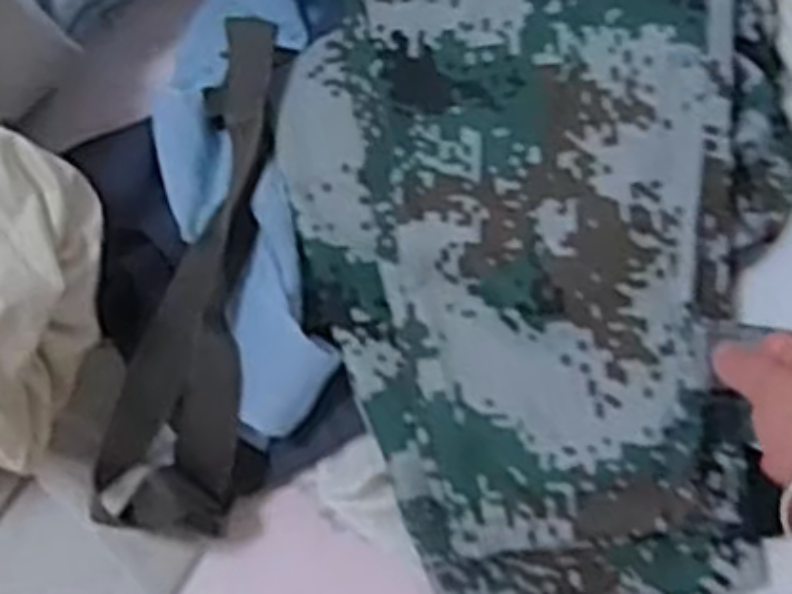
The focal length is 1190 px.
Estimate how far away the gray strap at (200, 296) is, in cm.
72.1
